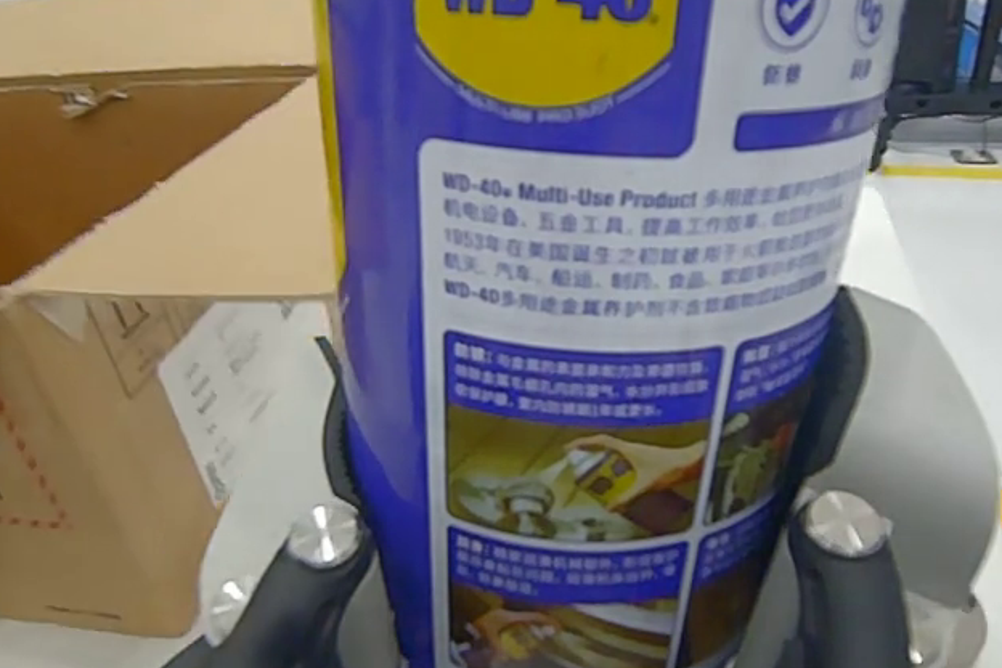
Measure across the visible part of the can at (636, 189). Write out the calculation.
Physical span ≈ 5.5 cm
Edges: (329, 189), (859, 189)
Apparent span = 859 - 329 = 530 px
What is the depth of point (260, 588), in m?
0.085
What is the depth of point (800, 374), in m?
0.086
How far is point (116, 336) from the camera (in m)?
0.256
